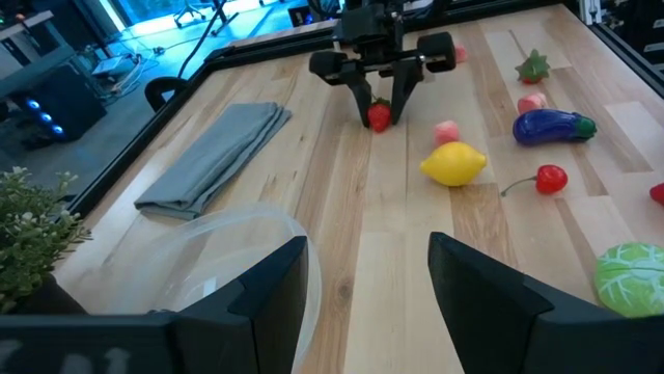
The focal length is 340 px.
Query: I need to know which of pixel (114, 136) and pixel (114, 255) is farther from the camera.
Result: pixel (114, 136)
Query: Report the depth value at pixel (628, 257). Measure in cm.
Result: 21.6 centimetres
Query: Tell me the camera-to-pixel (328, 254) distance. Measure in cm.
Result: 32.6 centimetres
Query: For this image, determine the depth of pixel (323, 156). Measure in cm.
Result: 44.1 centimetres
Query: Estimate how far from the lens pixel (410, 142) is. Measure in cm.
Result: 41.9 centimetres
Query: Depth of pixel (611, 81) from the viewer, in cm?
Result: 40.8 centimetres
